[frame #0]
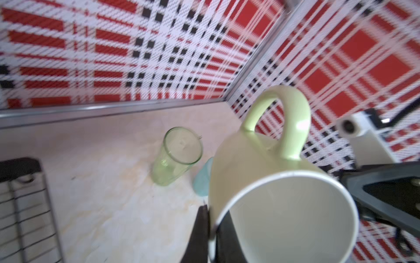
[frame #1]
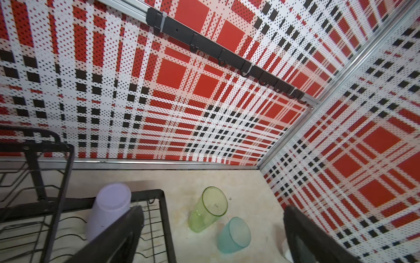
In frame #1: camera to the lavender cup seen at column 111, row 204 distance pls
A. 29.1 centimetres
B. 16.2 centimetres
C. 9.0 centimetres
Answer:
A. 29.1 centimetres
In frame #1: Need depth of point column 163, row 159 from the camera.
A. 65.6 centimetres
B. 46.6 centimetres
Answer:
A. 65.6 centimetres
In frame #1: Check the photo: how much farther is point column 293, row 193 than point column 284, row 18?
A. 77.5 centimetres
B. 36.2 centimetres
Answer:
B. 36.2 centimetres
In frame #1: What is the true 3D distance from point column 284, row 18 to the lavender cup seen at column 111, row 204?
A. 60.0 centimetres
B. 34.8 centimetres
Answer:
A. 60.0 centimetres
